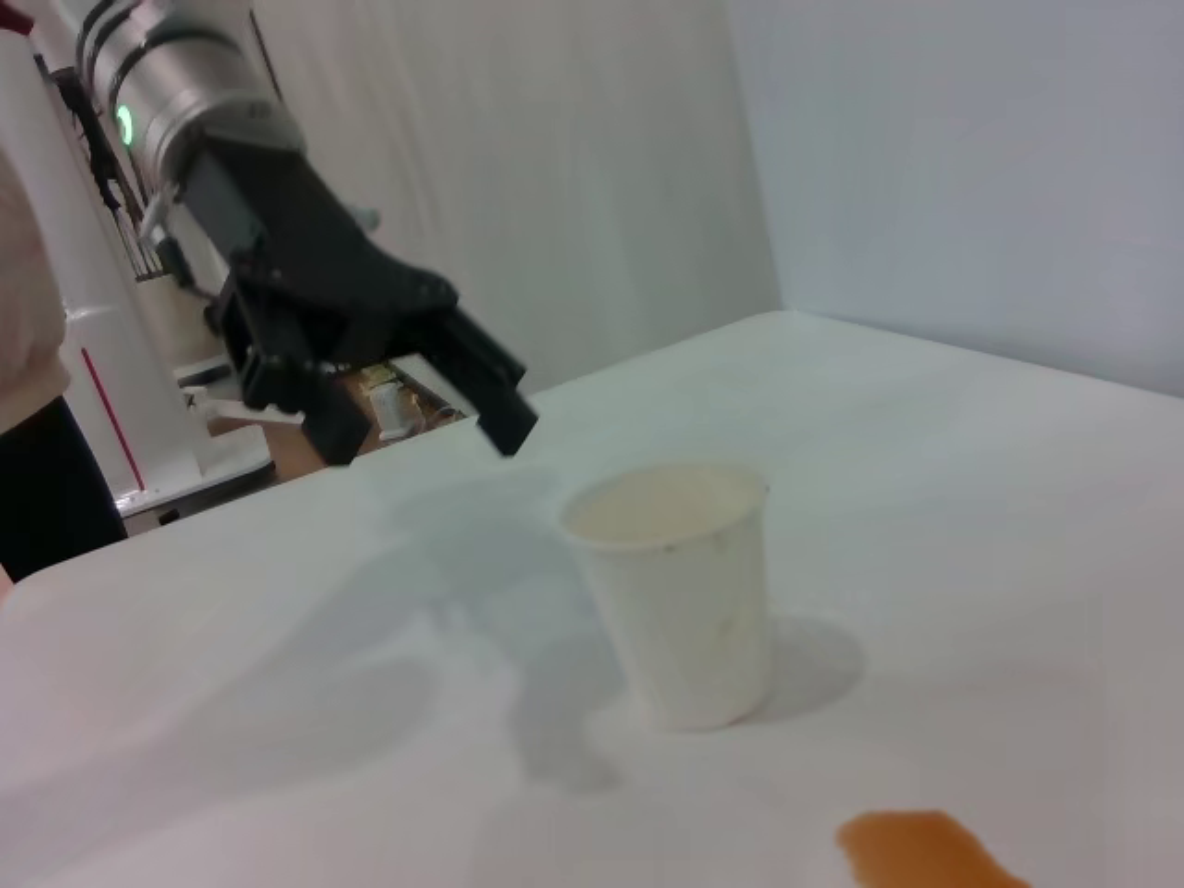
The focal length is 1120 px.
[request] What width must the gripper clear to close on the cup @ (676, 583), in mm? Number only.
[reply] 62
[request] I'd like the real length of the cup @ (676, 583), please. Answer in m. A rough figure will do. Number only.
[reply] 0.10
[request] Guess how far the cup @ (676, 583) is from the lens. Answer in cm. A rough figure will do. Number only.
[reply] 37
